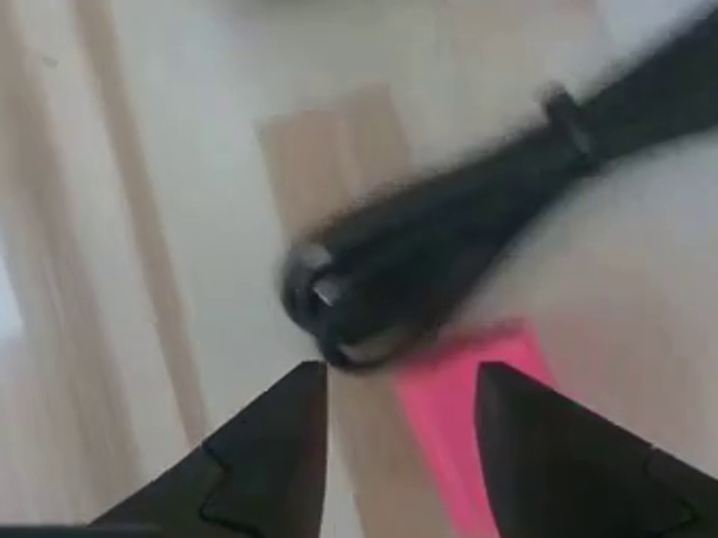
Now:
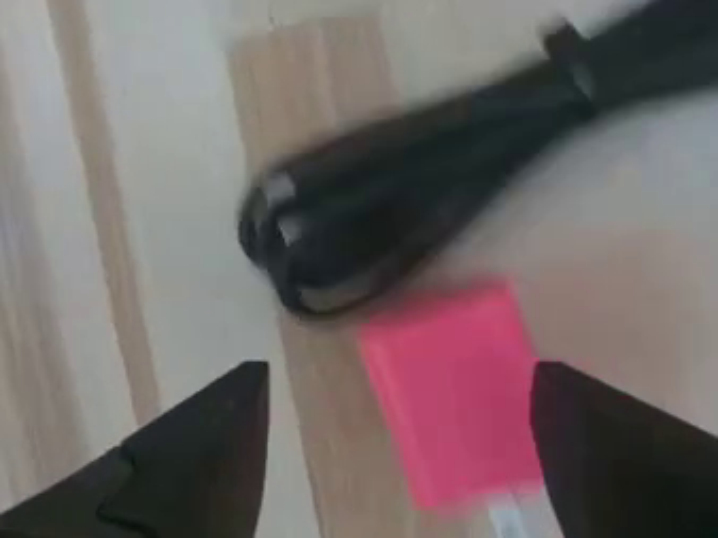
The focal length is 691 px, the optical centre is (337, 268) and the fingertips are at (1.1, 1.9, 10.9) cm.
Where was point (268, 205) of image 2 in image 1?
[307, 273]
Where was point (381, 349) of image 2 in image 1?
[417, 393]
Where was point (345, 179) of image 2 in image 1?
[374, 243]
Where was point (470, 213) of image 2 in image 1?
[490, 264]
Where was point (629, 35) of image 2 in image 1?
[617, 98]
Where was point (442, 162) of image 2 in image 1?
[460, 221]
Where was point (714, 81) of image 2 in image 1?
[705, 129]
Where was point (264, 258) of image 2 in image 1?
[307, 322]
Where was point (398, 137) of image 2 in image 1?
[418, 202]
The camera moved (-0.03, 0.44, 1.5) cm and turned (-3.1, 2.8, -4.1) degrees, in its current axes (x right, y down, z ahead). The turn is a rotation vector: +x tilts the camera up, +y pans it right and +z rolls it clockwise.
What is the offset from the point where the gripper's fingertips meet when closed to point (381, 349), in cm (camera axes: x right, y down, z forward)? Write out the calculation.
In image 1: (417, 393)
Lens distortion: small
Without the rotation = (417, 393) rotated by (3.1, -2.8, 4.1) degrees = (375, 358)
Disparity in y = 358 − 349 = 9 px, too small to triangulate
Estimated depth ≈ 13.2 cm
Right of the camera = (x − centre x) × depth / focal length = (381 − 337) × 13.2 / 691 = 0.8 cm
Down from the camera = (y − centre y) × depth / focal length = (349 − 268) × 13.2 / 691 = 1.5 cm
Offset = (right, down, depth) − fingertips = (0.8, 1.5, 13.2) − (1.1, 1.9, 10.9) = (-0.3, -0.4, 2.3) cm
If I closed now, would that point be between the fingertips? no
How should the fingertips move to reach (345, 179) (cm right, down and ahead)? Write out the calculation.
In image 1: (374, 243)
Lens distortion: small
Without the rotation = (374, 243) rotated by (3.1, -2.8, 4.1) degrees = (343, 207)
Disparity in y = 207 − 179 = 28 px
Pixels from centre = 207 − 268 = -61 px
Depth = (focal length × move down − pixels from centre × move ahead) / disparity = (691 × 0.44 − (-61) × 1.5) / 28 = (304.04 − (-91.5)) / 28 = 395.54 / 28 = 14.1 cm
Right of the camera = (x − centre x) × depth / focal length = (345 − 337) × 14.1 / 691 = 0.2 cm
Down from the camera = (y − centre y) × depth / focal length = (179 − 268) × 14.1 / 691 = -1.8 cm
Offset = (right, down, depth) − fingertips = (0.2, -1.8, 14.1) − (1.1, 1.9, 10.9) = (-0.9, -3.7, 3.2) cm
If I closed now, would that point be between the fingertips? no
